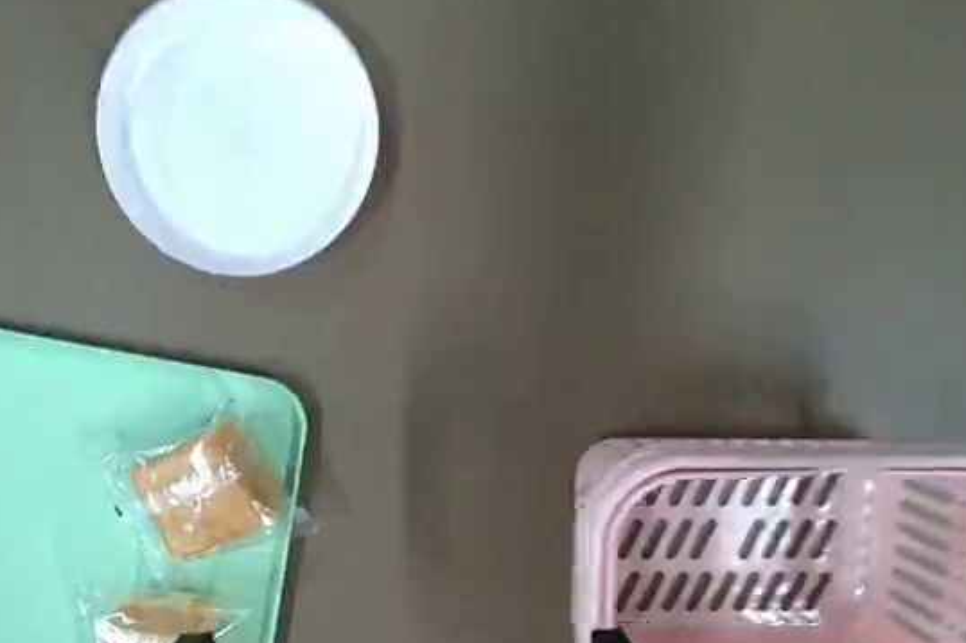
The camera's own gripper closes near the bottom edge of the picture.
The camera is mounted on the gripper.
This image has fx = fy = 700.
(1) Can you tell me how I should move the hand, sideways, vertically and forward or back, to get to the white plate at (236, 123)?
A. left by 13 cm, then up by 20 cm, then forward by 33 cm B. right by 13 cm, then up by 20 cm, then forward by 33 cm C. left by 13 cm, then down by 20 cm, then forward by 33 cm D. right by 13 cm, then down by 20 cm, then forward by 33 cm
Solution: A
